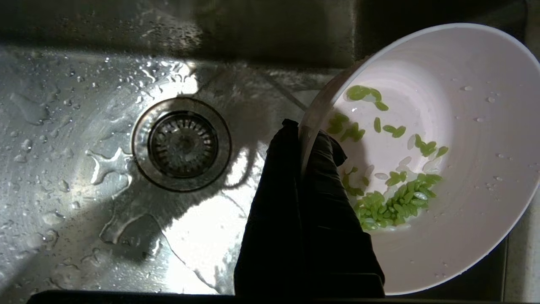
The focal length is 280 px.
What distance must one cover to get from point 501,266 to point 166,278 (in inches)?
13.76

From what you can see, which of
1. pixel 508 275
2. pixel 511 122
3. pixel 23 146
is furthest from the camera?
pixel 23 146

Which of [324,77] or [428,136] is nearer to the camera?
[428,136]

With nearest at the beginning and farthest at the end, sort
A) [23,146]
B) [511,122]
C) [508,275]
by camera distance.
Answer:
1. [511,122]
2. [508,275]
3. [23,146]

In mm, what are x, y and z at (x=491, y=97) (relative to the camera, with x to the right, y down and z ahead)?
(128, -33, 157)

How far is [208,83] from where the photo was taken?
332mm

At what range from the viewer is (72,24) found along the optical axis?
0.824 ft

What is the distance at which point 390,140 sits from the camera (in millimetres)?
187

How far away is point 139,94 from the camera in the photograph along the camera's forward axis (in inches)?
12.40

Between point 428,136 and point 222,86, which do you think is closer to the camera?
point 428,136

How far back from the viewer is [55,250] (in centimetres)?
31.4

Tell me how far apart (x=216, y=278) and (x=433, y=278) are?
0.923 feet

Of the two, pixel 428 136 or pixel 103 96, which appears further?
pixel 103 96

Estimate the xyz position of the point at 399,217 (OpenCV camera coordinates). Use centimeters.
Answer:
(9.1, 4.3, 19.0)

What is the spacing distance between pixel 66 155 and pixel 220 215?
187 mm

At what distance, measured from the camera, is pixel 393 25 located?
0.781ft

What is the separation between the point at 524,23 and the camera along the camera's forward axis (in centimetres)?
18.4

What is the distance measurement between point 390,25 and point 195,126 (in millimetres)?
233

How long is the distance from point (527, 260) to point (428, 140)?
11.9 centimetres

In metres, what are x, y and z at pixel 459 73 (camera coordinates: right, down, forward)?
(0.108, -0.047, 0.155)

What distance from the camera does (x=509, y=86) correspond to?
14.6 cm

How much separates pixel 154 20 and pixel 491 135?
10.75 inches

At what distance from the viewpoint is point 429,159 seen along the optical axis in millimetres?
192
